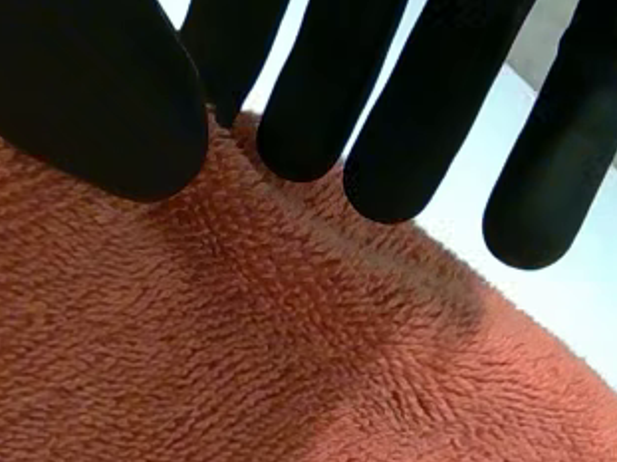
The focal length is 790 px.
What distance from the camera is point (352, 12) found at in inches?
5.23

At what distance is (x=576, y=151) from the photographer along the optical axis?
11.9 centimetres

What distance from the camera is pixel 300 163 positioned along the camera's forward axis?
0.136 m

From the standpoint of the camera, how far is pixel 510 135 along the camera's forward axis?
1.736 feet

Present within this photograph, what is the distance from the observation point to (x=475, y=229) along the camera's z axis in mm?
389

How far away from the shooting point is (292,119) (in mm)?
135
